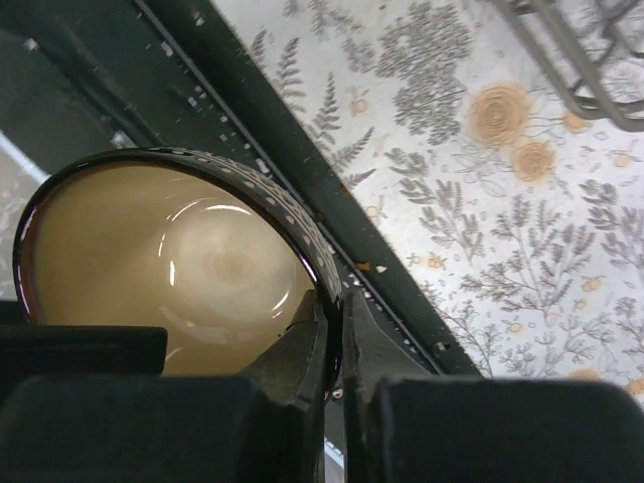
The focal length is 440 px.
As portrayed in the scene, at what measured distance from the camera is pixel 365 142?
29.0 cm

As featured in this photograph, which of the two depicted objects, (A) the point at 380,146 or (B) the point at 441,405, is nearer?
(B) the point at 441,405

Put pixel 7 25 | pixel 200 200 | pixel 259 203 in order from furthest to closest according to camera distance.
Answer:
pixel 7 25 → pixel 200 200 → pixel 259 203

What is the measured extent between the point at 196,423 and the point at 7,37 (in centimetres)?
31.7

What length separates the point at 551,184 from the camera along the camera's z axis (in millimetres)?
302

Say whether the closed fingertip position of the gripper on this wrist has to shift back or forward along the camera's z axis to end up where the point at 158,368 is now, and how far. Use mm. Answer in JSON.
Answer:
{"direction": "back", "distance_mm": 36}

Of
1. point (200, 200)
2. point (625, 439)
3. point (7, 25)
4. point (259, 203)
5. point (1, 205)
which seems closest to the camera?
point (625, 439)

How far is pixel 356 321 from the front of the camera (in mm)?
108

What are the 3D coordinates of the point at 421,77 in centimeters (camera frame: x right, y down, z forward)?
(6.3, -10.3, 27.3)

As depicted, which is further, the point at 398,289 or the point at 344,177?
the point at 398,289

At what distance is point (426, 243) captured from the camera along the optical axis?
12.59 inches

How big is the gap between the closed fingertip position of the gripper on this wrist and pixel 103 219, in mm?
86

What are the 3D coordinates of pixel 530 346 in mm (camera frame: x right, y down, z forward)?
(177, 89, 360)

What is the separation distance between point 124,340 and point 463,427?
9.4 centimetres

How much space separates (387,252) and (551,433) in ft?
0.977

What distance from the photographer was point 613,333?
0.355m

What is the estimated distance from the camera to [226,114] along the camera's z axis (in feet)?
0.932

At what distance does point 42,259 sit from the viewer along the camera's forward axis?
150 millimetres

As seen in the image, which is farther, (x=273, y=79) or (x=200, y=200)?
(x=273, y=79)

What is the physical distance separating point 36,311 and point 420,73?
9.39 inches

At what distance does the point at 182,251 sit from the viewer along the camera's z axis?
177mm

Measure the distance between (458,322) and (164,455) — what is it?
13.57 inches

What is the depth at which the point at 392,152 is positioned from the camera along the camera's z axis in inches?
11.52

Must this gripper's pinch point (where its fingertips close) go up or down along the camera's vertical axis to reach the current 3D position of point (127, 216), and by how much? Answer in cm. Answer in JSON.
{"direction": "up", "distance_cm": 2.9}

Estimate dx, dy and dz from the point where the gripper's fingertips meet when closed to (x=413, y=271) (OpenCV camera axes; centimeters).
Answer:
(6.5, 0.3, 18.0)

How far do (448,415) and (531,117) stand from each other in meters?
0.299

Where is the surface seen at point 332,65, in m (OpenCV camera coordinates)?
(0.007, -0.109, 0.271)
